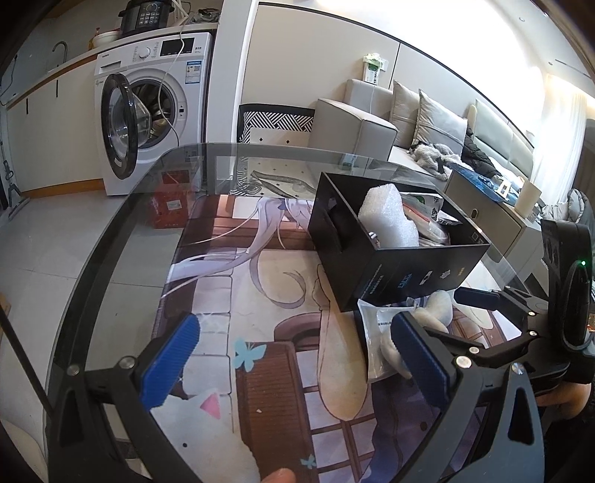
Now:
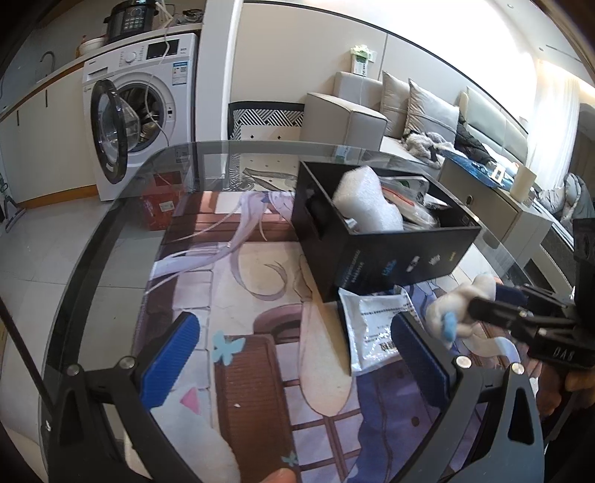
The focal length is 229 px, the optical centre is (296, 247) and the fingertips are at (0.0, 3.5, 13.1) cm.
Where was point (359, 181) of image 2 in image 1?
[383, 197]
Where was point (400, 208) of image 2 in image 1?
[416, 224]
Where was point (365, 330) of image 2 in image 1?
[381, 339]
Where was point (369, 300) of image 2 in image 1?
[385, 311]
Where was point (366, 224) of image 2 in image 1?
[388, 240]
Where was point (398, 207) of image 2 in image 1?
[415, 223]
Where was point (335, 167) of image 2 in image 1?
[352, 178]
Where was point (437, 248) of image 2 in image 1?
[449, 264]
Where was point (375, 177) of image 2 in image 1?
[397, 194]
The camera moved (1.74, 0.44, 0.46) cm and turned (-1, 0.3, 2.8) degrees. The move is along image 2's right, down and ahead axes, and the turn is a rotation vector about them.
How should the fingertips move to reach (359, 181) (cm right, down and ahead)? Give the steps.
Same point in image 1: (383, 197)
Lens distortion: too large to triangulate
Depth by eye ≈ 14.7 cm
Right of the camera ≈ 4.3 cm
Down from the camera ≈ -4.5 cm
From the fingertips = (right, down, depth) − fingertips = (4.3, -4.5, 14.7) − (0.0, 3.5, 13.1) = (4.3, -8.0, 1.6) cm
Would the fingertips close on that exact spot? no
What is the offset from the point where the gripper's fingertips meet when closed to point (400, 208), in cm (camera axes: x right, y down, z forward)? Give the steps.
Same point in image 1: (416, 224)
Lens distortion: too large to triangulate
Depth by eye ≈ 21.7 cm
Right of the camera ≈ 10.8 cm
Down from the camera ≈ -4.0 cm
From the fingertips = (right, down, depth) − fingertips = (10.8, -4.0, 21.7) − (0.0, 3.5, 13.1) = (10.8, -7.5, 8.6) cm
Would the fingertips close on that exact spot? no
